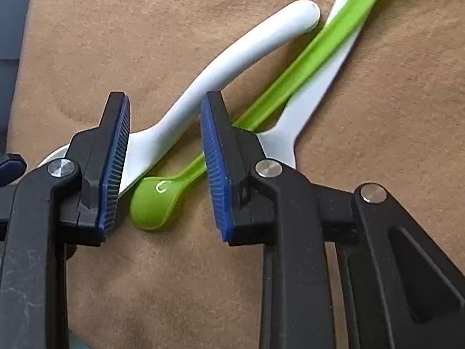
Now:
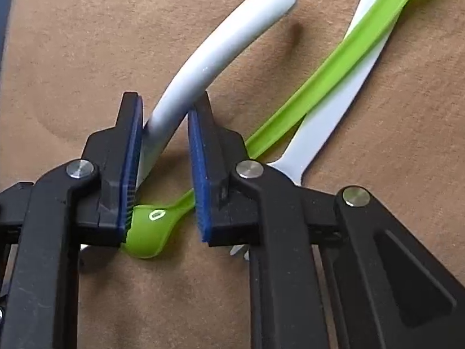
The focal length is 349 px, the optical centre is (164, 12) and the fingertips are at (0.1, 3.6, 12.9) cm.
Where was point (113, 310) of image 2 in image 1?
[122, 288]
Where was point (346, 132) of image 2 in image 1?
[333, 101]
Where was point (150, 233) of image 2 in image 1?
[155, 204]
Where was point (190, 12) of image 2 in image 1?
[195, 0]
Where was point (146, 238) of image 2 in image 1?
[151, 209]
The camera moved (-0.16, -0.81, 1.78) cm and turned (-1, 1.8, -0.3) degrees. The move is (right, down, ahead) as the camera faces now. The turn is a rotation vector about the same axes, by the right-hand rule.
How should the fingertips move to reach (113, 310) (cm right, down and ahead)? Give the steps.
Match in image 1: (122, 288)
Lens distortion: too large to triangulate
Depth ≈ 14.3 cm
Right of the camera ≈ -2.9 cm
Down from the camera ≈ 17.0 cm
Offset = (right, down, depth) - fingertips = (-2.9, 17.0, 14.3) - (0.1, 3.6, 12.9) = (-3.0, 13.4, 1.4) cm
Between the fingers? no
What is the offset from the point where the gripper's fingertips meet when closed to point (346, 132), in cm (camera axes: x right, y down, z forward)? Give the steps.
Match in image 1: (333, 101)
Lens distortion: too large to triangulate
Depth ≈ 9.8 cm
Right of the camera ≈ 5.9 cm
Down from the camera ≈ 3.9 cm
Offset = (right, down, depth) - fingertips = (5.9, 3.9, 9.8) - (0.1, 3.6, 12.9) = (5.8, 0.3, -3.1) cm
Between the fingers? no
